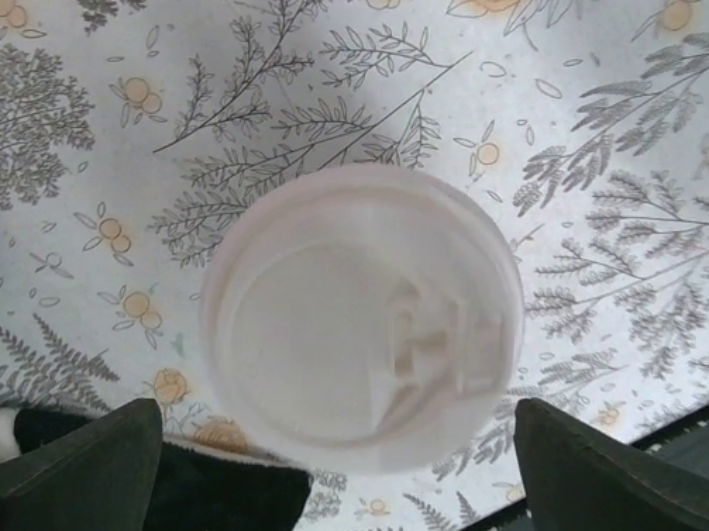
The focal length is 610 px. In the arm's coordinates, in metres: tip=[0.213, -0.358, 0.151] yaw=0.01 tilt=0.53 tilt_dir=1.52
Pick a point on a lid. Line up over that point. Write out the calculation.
Lid: at (361, 286)
Spot straight below the gripper: (339, 378)
Gap right in the image ≈ 0.005 m
Gap up in the image ≈ 0.026 m
Image right, in the arm's axes = (cos(yaw), sin(yaw)) = (cos(0.01), sin(0.01)) = (1.000, 0.010)
Image up, in the arm's axes = (-sin(yaw), cos(yaw)) = (-0.010, 1.000)
Move = gap right × image right + gap up × image up = 0.005 × (1.000, 0.010) + 0.026 × (-0.010, 1.000) = (0.005, 0.026) m
Target = tip + move = (0.213, -0.358) + (0.005, 0.026) = (0.218, -0.332) m
Length of the move = √(0.005² + 0.026²) = 0.026 m
Lined up before moving (within 0.02 m)? 0.026 ≥ 0.02, so no
